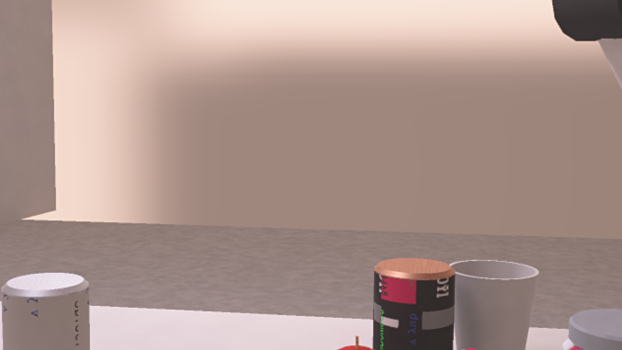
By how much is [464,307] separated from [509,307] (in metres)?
0.042

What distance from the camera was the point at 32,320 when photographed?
624 millimetres

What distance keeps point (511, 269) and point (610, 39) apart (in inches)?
10.07

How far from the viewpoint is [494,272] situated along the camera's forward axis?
0.870 m

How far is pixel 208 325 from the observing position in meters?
0.966

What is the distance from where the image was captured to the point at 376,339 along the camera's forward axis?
0.780 m

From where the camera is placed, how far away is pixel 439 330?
760mm

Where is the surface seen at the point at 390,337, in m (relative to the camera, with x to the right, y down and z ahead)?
(0.071, 0.146, 0.764)

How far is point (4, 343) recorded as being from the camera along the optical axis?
2.100ft

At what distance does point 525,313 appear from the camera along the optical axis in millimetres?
808

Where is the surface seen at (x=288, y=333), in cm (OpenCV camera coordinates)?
(-2.6, 17.6, 94.3)

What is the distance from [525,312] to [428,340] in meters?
0.112

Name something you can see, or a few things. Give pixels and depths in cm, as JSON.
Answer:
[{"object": "cup", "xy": [493, 307], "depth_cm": 79.6}, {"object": "can", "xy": [412, 310], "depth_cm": 75.2}]

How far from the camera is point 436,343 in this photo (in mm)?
760
